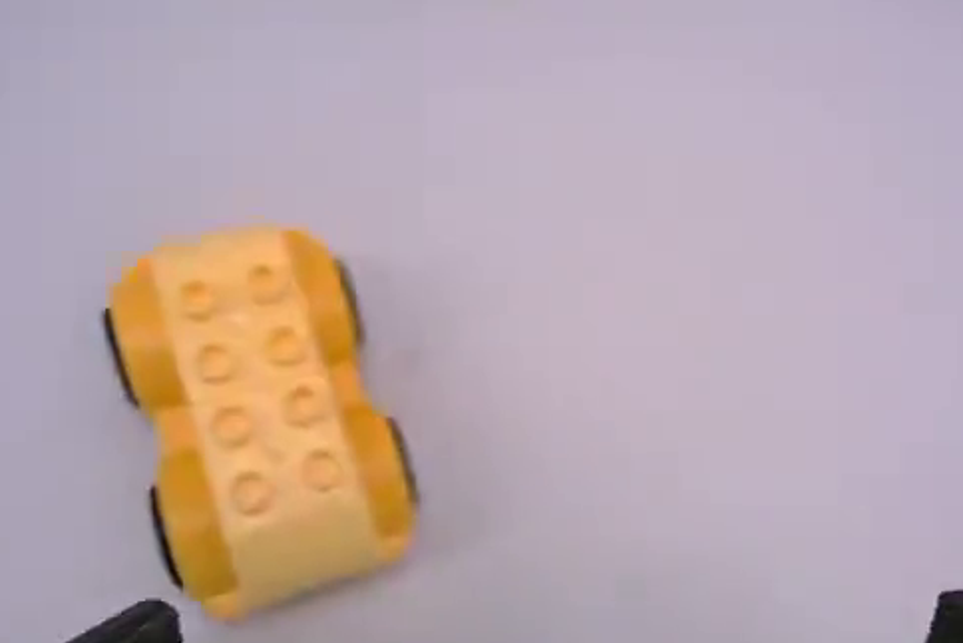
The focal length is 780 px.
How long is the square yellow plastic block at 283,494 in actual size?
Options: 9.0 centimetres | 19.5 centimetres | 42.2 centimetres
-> 9.0 centimetres
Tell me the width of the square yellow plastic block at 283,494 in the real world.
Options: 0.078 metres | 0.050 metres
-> 0.050 metres
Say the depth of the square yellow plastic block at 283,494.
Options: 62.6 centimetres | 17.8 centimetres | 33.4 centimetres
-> 17.8 centimetres
